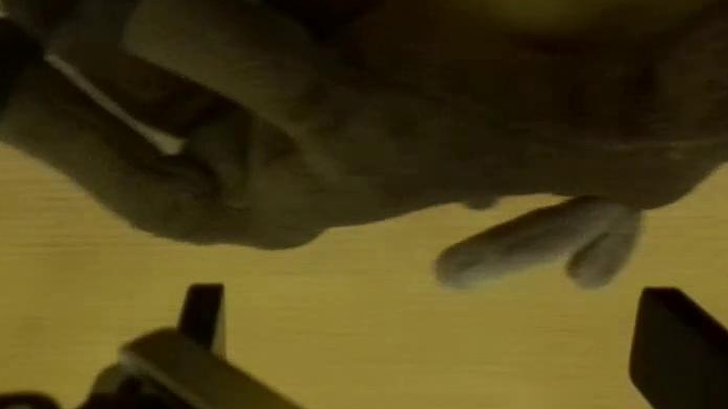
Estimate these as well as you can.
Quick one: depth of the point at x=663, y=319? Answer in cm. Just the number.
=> 15.7
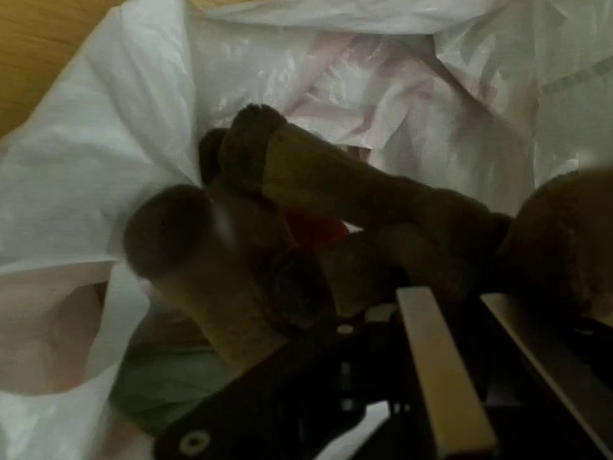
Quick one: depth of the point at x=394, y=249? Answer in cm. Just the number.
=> 14.7
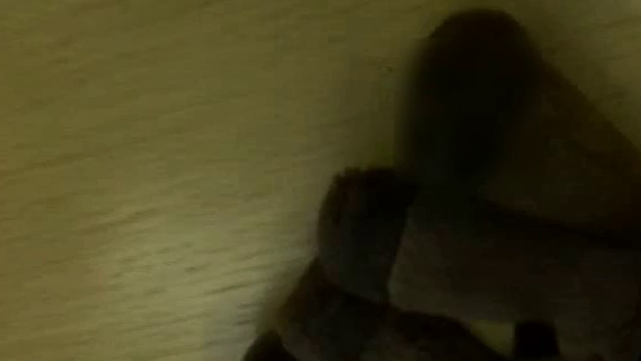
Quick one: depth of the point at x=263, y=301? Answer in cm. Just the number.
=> 20.1
